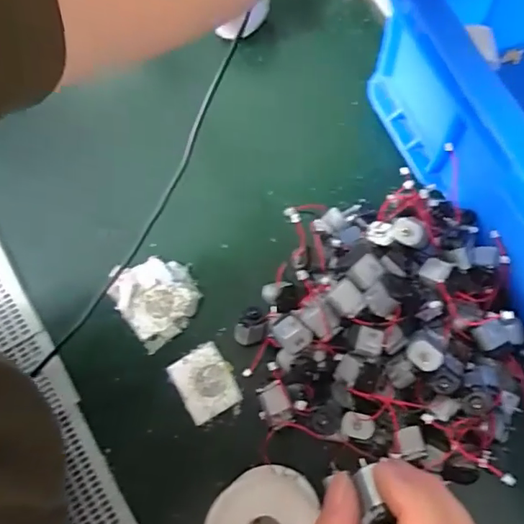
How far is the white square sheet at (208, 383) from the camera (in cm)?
36.2
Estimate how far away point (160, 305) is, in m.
0.378
